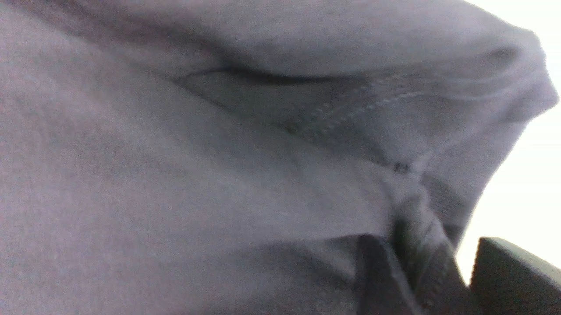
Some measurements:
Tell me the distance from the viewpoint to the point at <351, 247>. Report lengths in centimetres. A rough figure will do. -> ~13 cm
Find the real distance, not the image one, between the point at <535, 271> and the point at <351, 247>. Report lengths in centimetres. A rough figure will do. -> ~5 cm
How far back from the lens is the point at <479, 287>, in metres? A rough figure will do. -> ~0.11 m
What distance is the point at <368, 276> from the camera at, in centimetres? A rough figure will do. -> ~9 cm
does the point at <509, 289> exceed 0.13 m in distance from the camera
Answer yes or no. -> no
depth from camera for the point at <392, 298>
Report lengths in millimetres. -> ~83 mm
